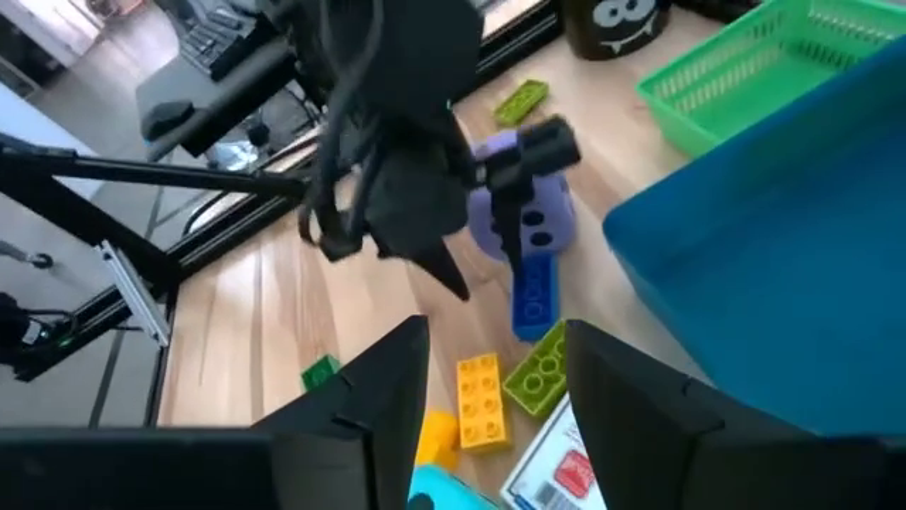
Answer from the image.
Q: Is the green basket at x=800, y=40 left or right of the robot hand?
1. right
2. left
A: 1
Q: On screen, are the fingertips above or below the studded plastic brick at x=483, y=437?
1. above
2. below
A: 1
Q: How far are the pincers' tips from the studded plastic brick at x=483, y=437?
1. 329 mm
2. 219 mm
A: 2
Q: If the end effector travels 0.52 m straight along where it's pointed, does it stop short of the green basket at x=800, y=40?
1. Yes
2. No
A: 2
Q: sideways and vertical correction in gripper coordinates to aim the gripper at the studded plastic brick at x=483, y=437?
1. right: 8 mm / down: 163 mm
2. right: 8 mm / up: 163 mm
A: 1
